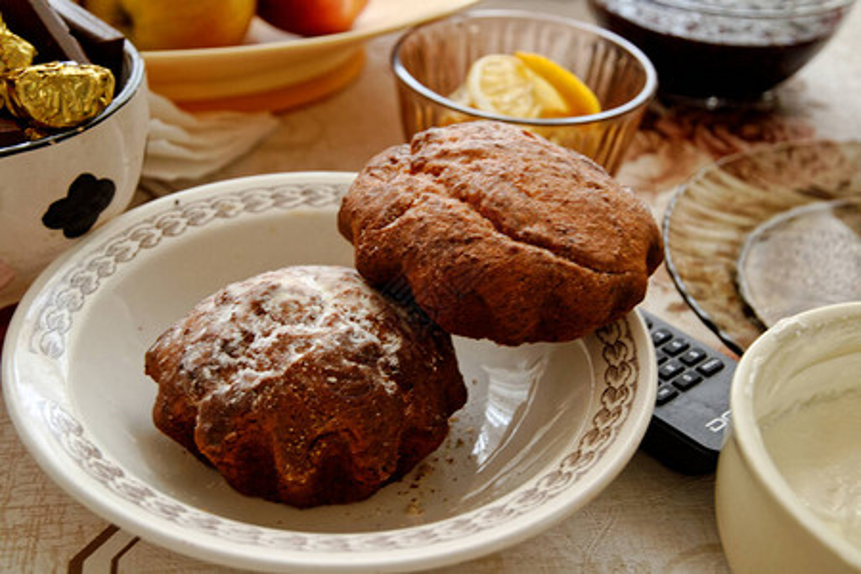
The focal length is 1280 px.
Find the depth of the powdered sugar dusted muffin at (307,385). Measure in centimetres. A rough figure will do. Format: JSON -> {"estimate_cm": 34}
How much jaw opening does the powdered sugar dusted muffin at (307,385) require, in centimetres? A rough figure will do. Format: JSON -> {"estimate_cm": 9}
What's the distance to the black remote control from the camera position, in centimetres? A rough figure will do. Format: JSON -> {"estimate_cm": 37}
